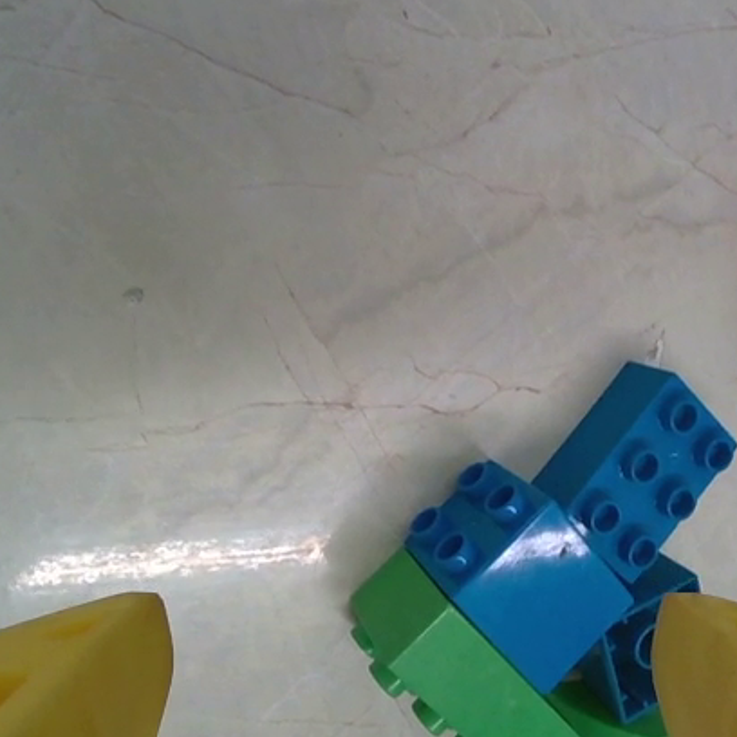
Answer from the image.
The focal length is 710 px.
If the blue lego at (499, 546) had been mistakenly moved to exactly where the square blue brick at (616, 669) is, which way would it need to go back in the image, right or left?
left
Suppose this photo were printed on window glass so it reads correctly from indoors. Seen from outdoors, is the square blue brick at (616, 669) to the right or left of the blue lego at (499, 546)?
left
